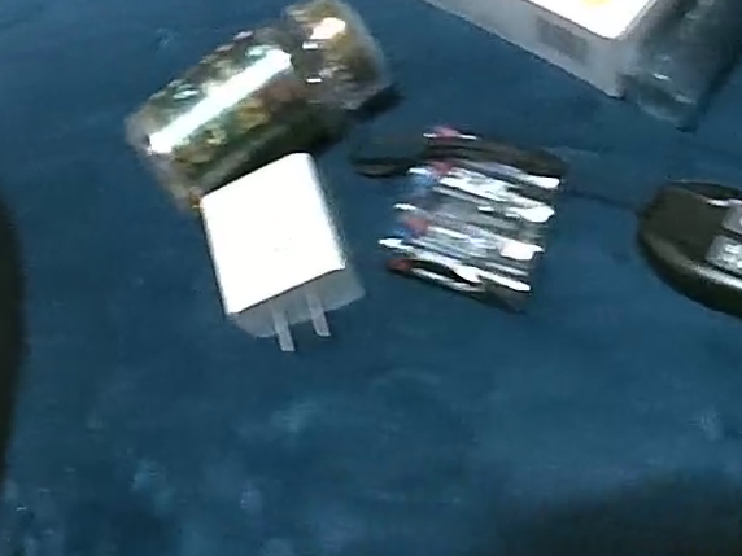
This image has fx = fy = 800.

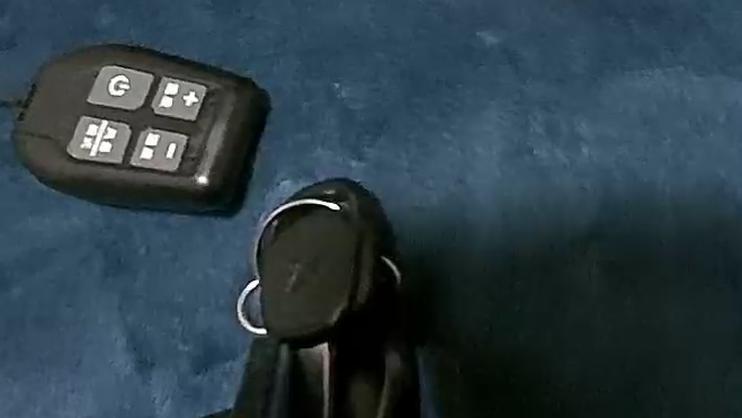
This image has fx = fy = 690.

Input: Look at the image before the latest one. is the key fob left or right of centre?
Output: Right
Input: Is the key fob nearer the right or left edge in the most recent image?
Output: Left
